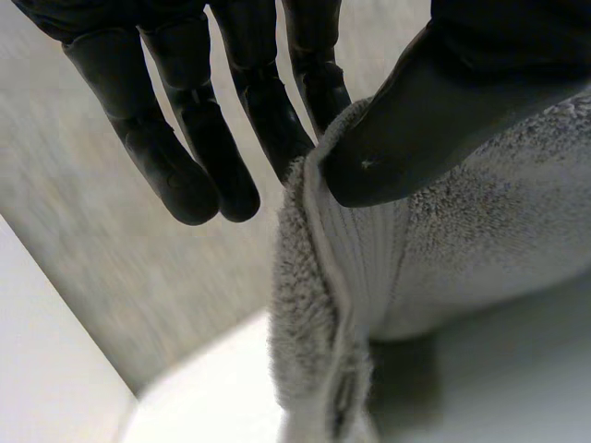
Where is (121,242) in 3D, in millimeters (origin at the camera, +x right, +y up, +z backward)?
(-309, -31, -638)

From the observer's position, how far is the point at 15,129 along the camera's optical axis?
1.942ft

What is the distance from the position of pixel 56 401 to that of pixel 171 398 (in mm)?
156

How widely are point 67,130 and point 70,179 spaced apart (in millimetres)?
82

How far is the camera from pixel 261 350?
0.56m

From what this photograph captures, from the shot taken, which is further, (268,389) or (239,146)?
(239,146)

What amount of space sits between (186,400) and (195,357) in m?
0.13

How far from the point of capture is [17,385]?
446 millimetres

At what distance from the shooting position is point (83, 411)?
51.5 centimetres

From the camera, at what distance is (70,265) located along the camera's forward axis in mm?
625

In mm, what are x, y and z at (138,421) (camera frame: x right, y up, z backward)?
(-246, -306, -559)

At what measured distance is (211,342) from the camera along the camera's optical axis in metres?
0.68

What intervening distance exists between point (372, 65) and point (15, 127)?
2.101 feet

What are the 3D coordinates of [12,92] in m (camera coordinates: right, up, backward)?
(-0.464, 0.216, -0.587)

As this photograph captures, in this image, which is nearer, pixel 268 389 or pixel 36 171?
pixel 268 389

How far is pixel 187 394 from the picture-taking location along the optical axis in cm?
55.4

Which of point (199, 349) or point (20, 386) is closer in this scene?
point (20, 386)

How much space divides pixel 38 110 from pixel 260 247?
440 millimetres

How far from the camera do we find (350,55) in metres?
0.69

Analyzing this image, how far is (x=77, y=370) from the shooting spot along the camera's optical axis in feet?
1.81

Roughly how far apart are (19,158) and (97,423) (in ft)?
1.45
